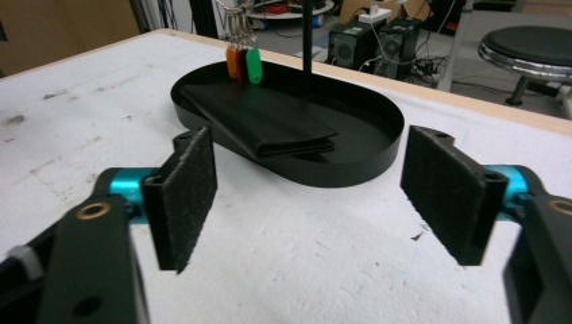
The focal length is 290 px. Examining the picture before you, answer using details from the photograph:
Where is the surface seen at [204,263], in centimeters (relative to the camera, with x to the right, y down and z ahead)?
(-6.0, 7.5, 21.5)

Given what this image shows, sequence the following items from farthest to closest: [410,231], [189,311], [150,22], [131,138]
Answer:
1. [150,22]
2. [131,138]
3. [410,231]
4. [189,311]

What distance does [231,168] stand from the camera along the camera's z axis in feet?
0.971

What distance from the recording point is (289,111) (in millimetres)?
316

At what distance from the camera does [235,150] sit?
1.015 ft

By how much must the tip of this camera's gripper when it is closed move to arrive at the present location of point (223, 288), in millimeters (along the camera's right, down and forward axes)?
(-52, 80, 88)

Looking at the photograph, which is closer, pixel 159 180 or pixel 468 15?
pixel 159 180

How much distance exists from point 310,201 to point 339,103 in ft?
0.556

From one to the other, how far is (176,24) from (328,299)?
1.366m

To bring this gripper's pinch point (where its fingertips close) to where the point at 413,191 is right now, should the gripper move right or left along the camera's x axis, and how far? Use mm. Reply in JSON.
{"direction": "right", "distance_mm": 37}

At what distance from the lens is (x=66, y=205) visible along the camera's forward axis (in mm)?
266

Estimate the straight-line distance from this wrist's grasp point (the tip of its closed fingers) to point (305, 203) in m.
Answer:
0.147

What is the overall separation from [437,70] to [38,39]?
227.1 cm

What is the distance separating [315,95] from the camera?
1.285 feet

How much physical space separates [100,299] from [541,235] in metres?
0.085

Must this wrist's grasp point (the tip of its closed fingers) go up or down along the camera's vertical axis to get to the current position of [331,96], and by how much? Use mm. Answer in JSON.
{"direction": "up", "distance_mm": 91}

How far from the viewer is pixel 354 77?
47.0cm

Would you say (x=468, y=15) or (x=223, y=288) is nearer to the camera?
(x=223, y=288)

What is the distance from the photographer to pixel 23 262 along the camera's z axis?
0.204 feet

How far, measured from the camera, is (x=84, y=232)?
0.061 meters

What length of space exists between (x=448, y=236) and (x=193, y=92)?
31.9cm

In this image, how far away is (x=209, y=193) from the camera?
103 millimetres

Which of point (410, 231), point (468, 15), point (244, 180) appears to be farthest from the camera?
point (468, 15)

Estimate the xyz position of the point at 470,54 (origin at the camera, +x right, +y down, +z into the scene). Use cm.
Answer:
(131.7, -76.3, 208.0)

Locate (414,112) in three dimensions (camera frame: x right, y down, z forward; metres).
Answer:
(0.159, -0.060, 0.361)

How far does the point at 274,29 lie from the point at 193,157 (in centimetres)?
305.8

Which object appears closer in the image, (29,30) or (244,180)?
(244,180)
